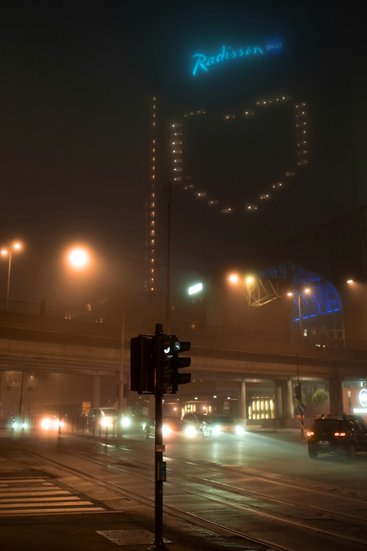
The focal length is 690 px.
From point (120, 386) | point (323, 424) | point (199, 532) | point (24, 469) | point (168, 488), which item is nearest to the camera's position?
point (199, 532)

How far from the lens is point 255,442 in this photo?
4246 centimetres

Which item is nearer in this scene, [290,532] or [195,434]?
[290,532]

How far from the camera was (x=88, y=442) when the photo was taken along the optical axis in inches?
1620

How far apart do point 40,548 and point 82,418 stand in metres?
49.3

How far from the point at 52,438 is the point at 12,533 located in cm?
3476

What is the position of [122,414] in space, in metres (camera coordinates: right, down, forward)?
(-4.61, 10.38, 52.66)

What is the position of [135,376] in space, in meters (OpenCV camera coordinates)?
(-0.74, 1.55, 10.83)

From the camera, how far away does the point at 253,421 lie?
74.4 metres

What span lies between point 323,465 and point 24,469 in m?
11.3

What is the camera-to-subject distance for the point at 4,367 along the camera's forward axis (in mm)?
69627

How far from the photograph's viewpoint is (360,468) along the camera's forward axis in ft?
84.8

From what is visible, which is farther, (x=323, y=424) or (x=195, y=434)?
(x=195, y=434)

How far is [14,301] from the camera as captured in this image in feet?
165

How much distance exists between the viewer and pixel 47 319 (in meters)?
52.3

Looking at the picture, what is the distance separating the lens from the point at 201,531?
1311 centimetres

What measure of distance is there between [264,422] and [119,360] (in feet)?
80.6

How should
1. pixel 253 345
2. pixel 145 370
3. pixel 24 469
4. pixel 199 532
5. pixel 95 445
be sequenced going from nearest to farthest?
pixel 145 370 < pixel 199 532 < pixel 24 469 < pixel 95 445 < pixel 253 345

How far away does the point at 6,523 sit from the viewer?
43.5 feet

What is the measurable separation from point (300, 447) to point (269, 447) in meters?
2.73

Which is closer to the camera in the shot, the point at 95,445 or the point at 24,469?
the point at 24,469

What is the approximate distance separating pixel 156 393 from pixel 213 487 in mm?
10519

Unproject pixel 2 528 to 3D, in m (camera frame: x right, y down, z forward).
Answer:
(-3.21, 4.48, 12.62)
